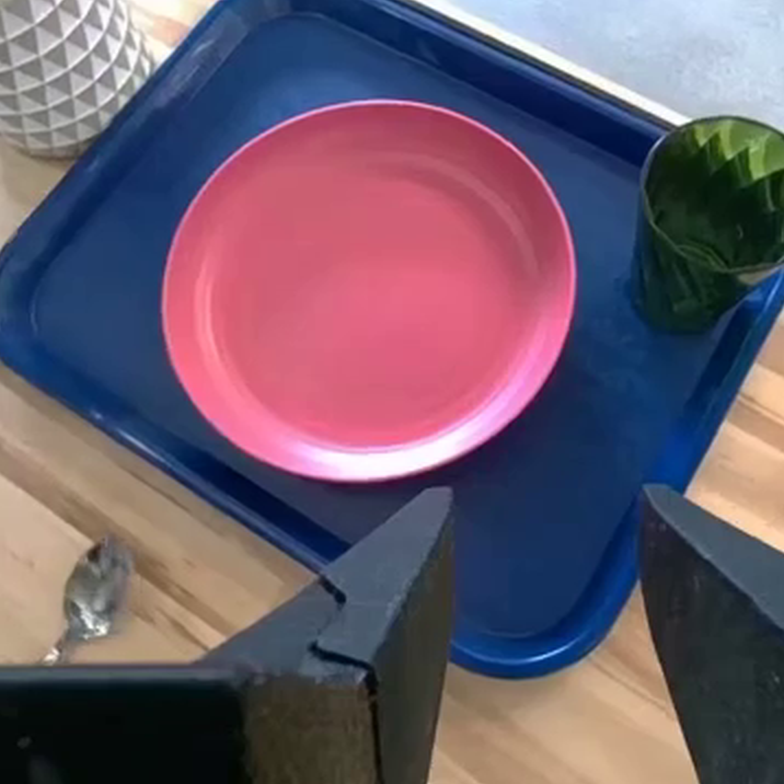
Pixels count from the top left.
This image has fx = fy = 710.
Suppose another picture is butted against this photo's right edge. Is the green cup nearer that shared border than the opposite edge?
yes

If the green cup must leave the photo by the nearest side, which way does it travel, right or left?
right

